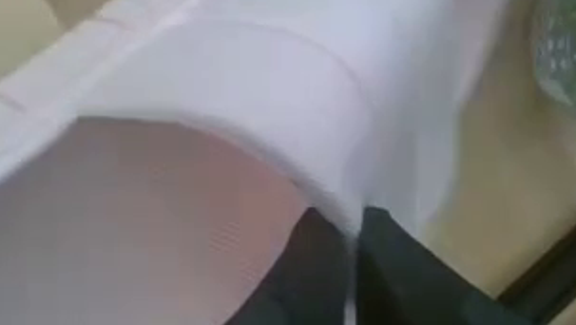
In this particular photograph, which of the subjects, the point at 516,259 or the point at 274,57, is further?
the point at 516,259

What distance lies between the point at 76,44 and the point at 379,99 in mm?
57

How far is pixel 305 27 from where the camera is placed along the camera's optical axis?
11.4 centimetres

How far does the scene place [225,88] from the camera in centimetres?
10.5

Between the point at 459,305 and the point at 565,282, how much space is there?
0.304 m

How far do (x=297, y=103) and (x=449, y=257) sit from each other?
0.250 meters

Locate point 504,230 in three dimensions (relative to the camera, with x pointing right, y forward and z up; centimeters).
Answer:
(12.0, 34.1, -3.8)

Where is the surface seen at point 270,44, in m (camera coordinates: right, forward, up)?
(-0.003, 0.111, 0.021)

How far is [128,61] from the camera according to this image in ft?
0.363

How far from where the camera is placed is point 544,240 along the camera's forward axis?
0.352 meters

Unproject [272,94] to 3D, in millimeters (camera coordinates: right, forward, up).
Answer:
(-3, 105, 12)

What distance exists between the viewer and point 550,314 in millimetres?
336

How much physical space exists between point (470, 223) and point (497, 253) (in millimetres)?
26

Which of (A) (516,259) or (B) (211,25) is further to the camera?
(A) (516,259)

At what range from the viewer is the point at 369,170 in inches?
4.46

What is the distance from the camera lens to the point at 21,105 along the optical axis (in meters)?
0.106

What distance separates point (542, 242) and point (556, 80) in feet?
0.319

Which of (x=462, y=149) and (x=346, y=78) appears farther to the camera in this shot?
(x=462, y=149)

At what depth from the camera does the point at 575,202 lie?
35.6cm

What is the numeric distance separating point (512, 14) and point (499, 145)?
7.1cm

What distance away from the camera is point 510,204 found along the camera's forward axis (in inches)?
13.40
